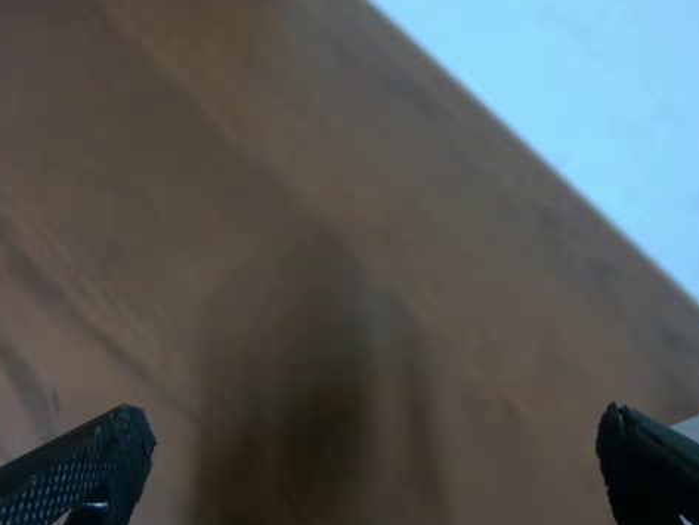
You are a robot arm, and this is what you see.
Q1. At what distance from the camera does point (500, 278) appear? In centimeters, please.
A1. 47.4

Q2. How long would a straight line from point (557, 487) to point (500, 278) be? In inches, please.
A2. 7.6

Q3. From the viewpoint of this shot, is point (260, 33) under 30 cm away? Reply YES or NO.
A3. NO

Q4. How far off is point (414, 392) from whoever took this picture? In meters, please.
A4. 0.367

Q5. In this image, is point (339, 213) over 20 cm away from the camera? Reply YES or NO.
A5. YES

